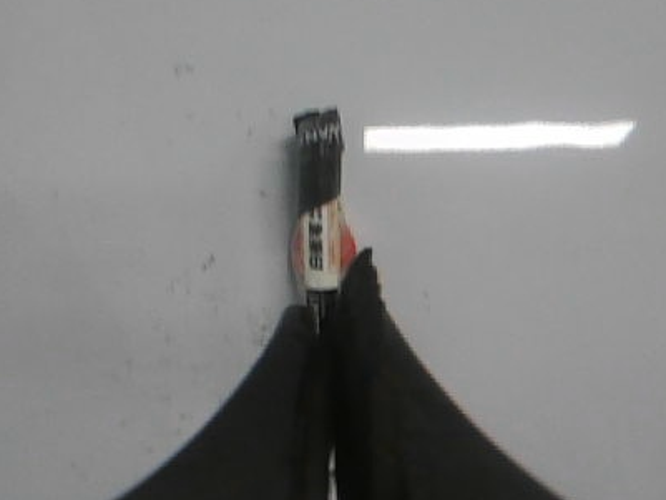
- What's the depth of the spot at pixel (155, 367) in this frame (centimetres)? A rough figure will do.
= 38
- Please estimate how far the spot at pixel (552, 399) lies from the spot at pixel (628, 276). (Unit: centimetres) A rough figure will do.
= 7
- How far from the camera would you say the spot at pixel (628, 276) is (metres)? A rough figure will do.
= 0.38
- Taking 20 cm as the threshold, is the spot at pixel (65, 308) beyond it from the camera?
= yes
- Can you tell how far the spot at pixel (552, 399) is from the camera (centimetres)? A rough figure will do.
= 39
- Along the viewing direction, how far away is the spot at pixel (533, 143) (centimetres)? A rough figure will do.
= 38
